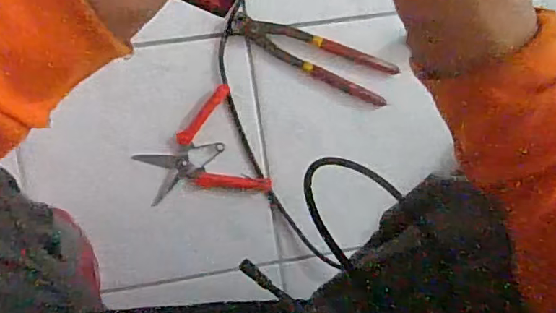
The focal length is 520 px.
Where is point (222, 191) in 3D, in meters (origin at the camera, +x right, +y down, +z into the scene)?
(-0.072, 0.044, 0.669)

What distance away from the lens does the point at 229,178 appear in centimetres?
66.1

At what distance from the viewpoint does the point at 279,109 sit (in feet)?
2.232

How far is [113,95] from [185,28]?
0.417 feet

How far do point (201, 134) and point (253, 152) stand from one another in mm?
70

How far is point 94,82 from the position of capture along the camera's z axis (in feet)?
2.157

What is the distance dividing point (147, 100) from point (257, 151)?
0.522ft

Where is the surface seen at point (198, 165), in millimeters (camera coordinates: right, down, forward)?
(-99, 12, 654)

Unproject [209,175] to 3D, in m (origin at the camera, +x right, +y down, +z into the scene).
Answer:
(-0.087, 0.024, 0.656)

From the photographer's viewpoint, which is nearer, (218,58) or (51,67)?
(51,67)

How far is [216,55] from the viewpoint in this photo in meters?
0.670

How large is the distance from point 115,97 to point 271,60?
20.6 centimetres

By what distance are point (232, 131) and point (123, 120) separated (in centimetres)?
14.3

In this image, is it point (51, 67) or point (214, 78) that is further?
point (214, 78)

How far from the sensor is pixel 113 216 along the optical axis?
2.228ft

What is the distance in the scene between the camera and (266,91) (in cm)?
67.4

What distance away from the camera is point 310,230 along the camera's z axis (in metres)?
0.682

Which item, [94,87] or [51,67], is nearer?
[51,67]

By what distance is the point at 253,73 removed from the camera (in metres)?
0.666

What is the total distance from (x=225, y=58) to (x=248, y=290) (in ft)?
0.974

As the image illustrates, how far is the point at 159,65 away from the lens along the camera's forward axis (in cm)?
67.5
